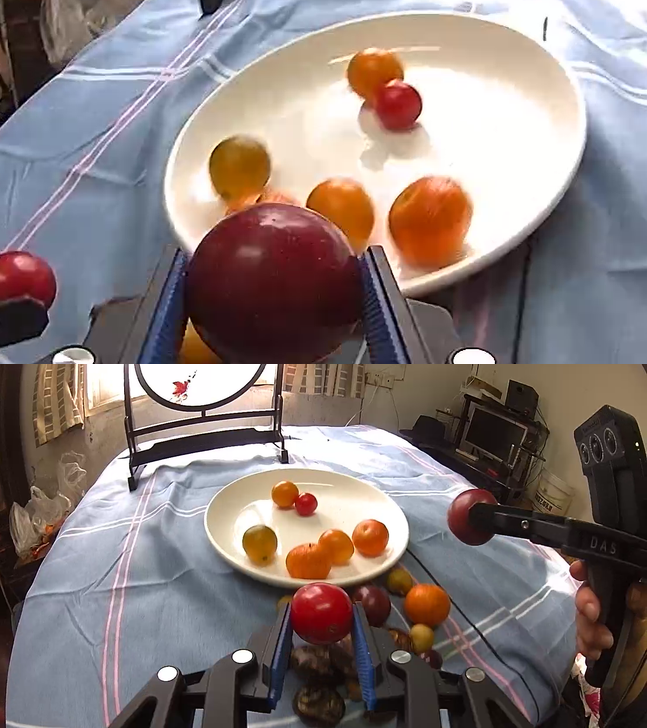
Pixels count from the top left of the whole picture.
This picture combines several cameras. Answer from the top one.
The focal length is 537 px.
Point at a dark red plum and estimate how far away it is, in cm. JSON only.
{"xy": [273, 286], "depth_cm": 11.1}
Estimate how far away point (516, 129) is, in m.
0.301
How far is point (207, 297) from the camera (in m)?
0.114
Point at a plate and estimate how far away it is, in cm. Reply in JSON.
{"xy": [533, 73], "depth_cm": 31.1}
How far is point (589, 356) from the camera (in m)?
0.182
